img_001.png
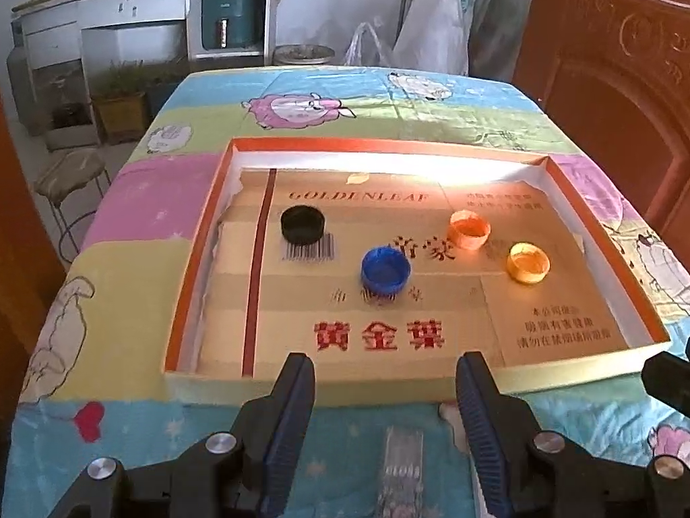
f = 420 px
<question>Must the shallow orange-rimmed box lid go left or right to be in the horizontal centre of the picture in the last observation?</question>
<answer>right</answer>
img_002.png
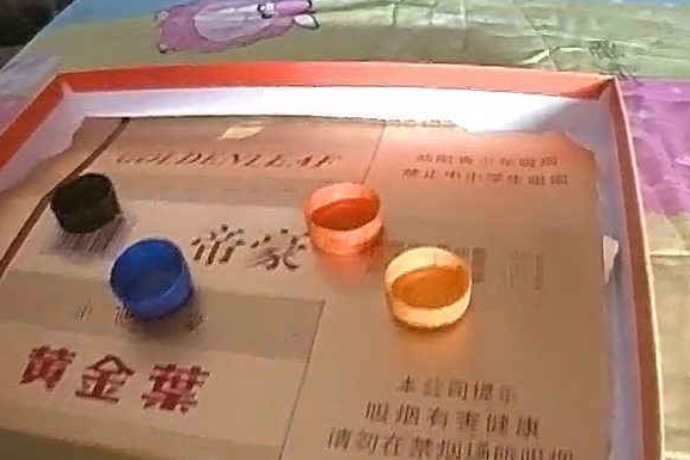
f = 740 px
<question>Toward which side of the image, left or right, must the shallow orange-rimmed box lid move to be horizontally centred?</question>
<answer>left</answer>
